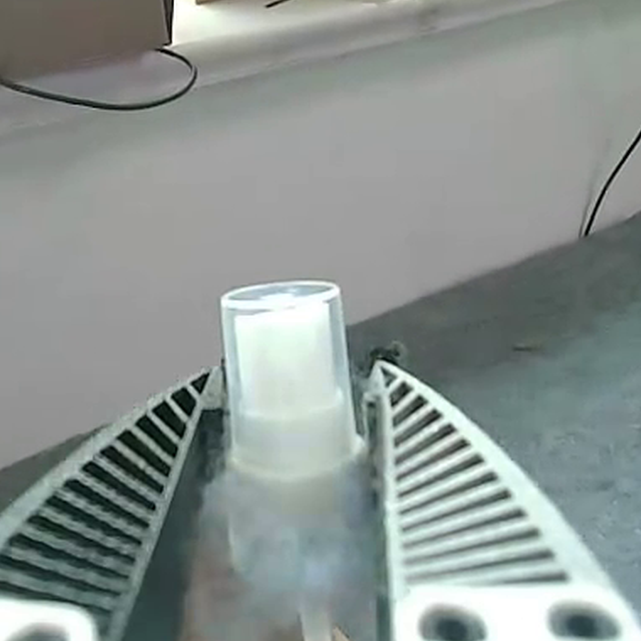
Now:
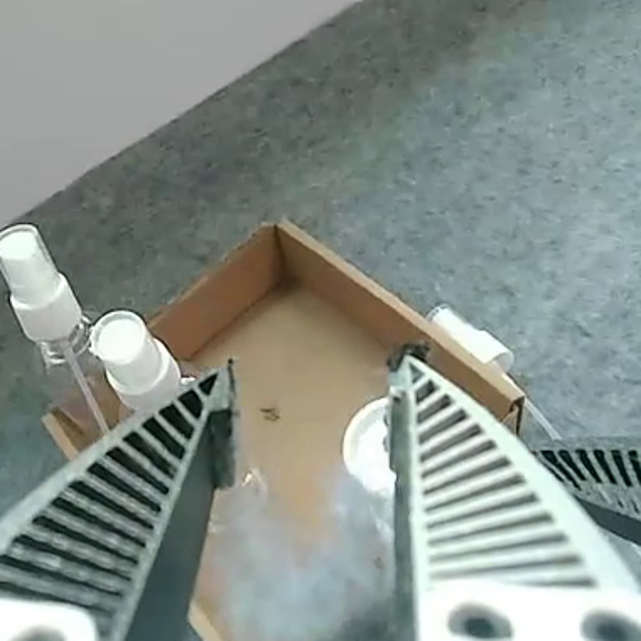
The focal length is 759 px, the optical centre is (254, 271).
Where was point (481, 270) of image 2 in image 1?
hidden
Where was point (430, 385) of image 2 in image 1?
on the gripper
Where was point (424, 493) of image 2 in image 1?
on the gripper
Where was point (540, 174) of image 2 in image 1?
hidden
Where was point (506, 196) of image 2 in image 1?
hidden
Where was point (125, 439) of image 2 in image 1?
on the gripper
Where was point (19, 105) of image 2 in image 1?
[32, 370]
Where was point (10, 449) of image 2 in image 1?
out of view
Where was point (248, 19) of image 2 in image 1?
hidden
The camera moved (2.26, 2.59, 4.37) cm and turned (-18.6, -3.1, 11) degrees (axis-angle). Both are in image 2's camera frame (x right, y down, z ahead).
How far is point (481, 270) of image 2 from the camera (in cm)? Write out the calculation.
Match in image 1: hidden, so can't triangulate
Estimated depth: about 39.0 cm
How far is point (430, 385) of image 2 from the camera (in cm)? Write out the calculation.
Match in image 1: it moves with the camera, so can't triangulate
Estimated depth: about 12.0 cm
